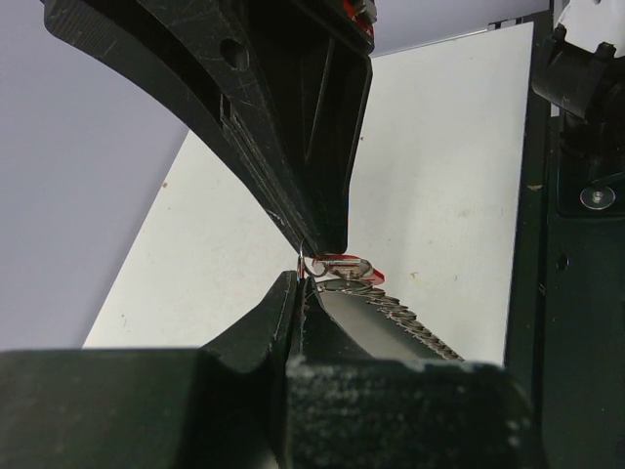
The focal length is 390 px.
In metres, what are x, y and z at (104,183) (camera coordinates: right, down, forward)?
(-0.404, -0.109, 0.749)

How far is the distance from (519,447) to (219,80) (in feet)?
0.382

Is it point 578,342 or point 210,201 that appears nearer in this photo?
point 578,342

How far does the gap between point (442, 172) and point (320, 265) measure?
41.3cm

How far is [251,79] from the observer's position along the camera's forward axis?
112 mm

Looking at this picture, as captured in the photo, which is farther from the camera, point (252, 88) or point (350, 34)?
point (350, 34)

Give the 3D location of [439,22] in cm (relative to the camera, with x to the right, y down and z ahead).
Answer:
(22.7, -37.8, 66.7)

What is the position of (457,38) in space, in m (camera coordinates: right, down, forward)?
(0.243, -0.330, 0.628)

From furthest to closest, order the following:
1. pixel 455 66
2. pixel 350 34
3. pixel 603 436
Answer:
pixel 455 66 > pixel 603 436 > pixel 350 34

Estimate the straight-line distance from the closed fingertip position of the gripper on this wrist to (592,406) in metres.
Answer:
0.334

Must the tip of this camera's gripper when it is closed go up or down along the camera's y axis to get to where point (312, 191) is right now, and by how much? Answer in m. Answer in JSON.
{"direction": "up", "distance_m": 0.034}

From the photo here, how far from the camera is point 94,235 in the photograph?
736mm

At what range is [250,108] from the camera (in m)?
0.118

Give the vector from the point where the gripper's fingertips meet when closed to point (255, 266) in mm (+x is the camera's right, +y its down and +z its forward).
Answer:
(-81, 25, 449)

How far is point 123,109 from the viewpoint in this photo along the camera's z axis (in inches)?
30.55

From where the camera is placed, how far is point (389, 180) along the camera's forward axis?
1.814 ft

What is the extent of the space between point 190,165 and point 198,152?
0.034m

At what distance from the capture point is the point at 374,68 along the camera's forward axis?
2.252ft

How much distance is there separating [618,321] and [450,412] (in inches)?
16.69

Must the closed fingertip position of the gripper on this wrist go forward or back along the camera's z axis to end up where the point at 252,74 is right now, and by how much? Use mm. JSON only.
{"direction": "back", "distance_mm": 39}

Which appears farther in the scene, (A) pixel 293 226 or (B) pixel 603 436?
(B) pixel 603 436

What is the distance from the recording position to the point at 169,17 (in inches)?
4.17

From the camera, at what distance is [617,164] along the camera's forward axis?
0.407 metres

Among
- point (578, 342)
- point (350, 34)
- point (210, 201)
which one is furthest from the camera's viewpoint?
point (210, 201)

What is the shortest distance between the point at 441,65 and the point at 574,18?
0.979 ft

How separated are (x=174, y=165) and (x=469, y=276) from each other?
67.7 cm

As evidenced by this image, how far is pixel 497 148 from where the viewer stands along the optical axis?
49.4cm
